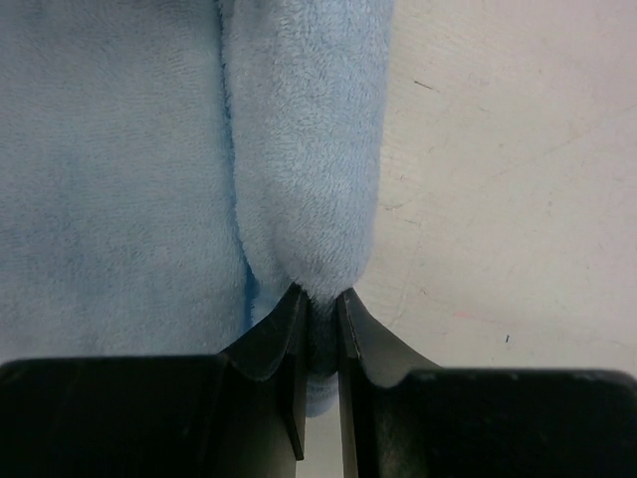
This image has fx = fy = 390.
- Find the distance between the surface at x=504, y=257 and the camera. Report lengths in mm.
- Close to 208 millimetres.
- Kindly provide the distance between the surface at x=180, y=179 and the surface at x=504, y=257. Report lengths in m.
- roughly 0.165 metres
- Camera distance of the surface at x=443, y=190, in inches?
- 7.6 inches, roughly.
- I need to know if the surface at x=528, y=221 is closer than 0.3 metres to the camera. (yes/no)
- Yes
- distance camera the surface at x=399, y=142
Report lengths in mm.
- The surface at x=399, y=142 sits about 182 millimetres away.
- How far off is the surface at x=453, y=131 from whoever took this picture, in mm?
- Looks like 189 millimetres.
